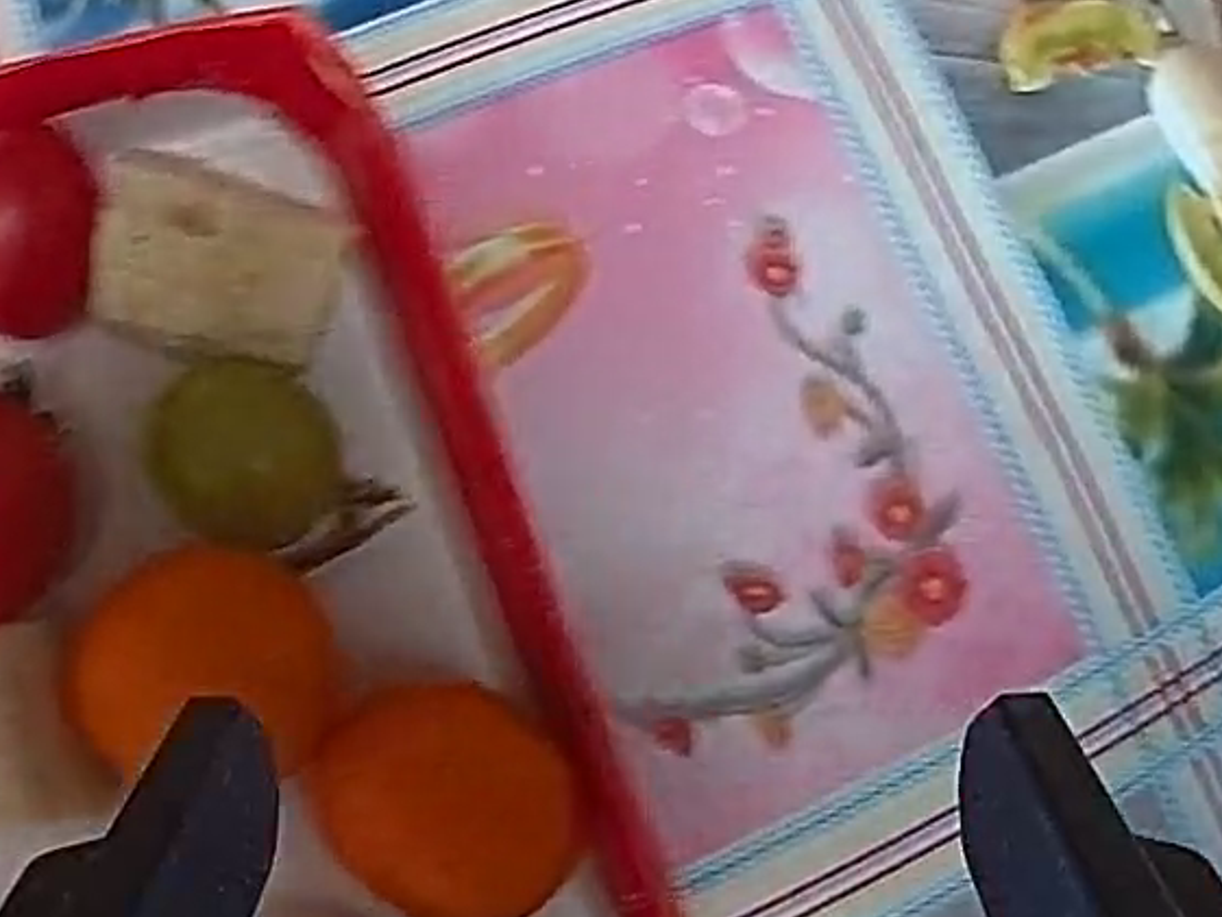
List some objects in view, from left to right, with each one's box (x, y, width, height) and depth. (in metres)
1. orange fruit: [65, 545, 275, 235]; 0.161 m
2. beige root vegetable piece: [91, 150, 260, 218]; 0.178 m
3. green lime: [146, 355, 200, 196]; 0.177 m

